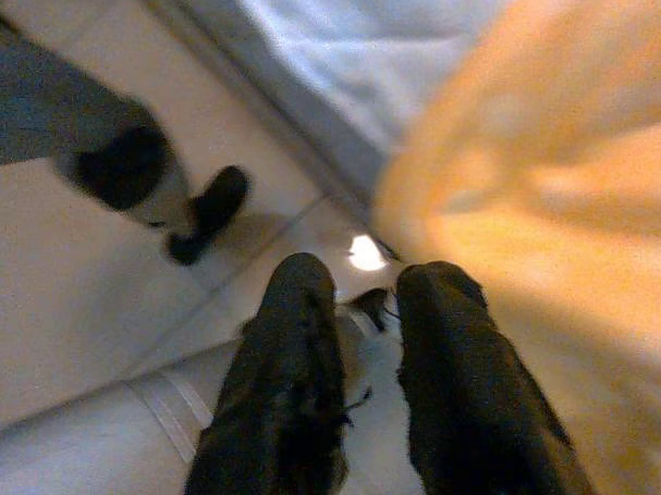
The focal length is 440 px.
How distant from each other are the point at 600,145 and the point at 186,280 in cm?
69.1

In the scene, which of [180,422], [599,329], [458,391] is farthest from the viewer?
[180,422]

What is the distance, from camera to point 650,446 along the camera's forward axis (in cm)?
12.1

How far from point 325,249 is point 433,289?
1.985 ft

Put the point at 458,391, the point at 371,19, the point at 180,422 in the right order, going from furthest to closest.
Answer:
the point at 180,422
the point at 371,19
the point at 458,391

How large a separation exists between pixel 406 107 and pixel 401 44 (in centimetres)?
2.2

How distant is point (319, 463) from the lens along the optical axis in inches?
2.65

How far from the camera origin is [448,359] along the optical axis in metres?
0.068

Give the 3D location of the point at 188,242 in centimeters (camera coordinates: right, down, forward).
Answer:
(-22.9, -0.9, 71.3)

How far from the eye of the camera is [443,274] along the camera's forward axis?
0.328 ft

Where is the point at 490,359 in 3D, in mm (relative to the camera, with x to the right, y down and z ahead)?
(24, 17, 65)

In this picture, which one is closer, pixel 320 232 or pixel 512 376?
pixel 512 376

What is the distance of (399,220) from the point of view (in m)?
0.143

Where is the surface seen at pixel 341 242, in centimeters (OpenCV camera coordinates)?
(1.6, -0.8, 68.9)

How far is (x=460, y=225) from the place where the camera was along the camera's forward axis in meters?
0.134

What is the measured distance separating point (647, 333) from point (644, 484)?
0.064 m

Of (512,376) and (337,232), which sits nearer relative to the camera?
(512,376)

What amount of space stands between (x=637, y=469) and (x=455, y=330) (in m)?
0.104

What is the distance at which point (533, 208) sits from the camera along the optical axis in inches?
4.77

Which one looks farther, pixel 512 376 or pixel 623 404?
pixel 623 404

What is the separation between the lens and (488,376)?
0.063 m

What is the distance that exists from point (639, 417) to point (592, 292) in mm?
38

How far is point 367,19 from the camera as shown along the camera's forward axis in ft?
0.500
